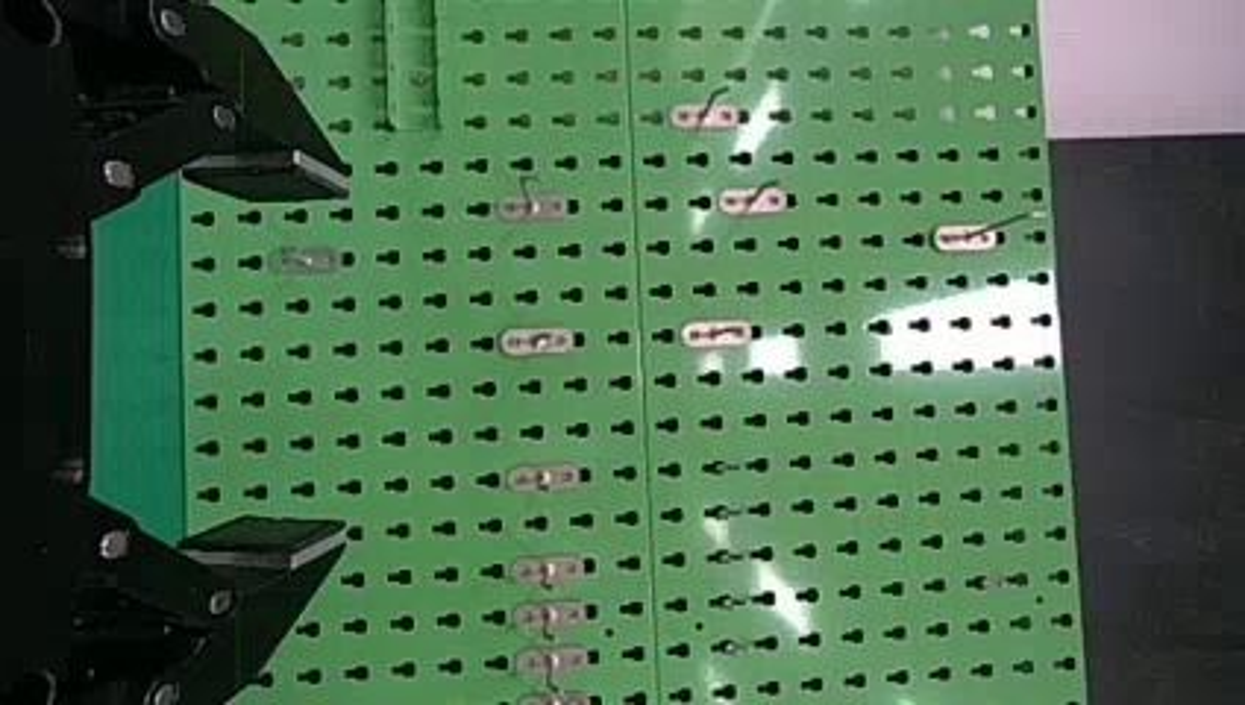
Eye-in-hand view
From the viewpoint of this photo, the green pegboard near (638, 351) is 80.1cm away.
